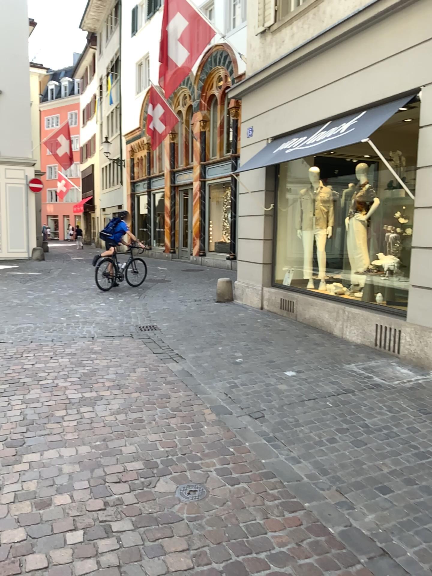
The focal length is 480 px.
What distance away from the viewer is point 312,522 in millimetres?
2479

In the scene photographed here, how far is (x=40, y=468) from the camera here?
287cm

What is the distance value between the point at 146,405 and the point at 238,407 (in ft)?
2.48

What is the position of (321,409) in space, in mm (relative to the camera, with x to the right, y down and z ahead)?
(853, 1002, 3916)

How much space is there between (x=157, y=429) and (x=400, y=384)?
2314 mm

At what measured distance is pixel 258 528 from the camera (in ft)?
7.84

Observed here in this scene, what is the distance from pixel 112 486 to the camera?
106 inches

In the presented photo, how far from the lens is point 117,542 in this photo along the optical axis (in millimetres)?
2229

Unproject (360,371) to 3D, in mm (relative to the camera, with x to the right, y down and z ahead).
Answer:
(1423, 845, 4789)

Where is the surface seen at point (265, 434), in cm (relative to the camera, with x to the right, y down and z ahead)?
(35, 107, 348)

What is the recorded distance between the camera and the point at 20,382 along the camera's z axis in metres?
4.35

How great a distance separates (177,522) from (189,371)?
8.20 ft

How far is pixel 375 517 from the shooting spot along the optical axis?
8.30 ft

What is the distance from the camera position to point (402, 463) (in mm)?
3078

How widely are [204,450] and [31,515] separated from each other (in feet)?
3.80

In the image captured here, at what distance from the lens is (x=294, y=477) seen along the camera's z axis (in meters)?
2.91
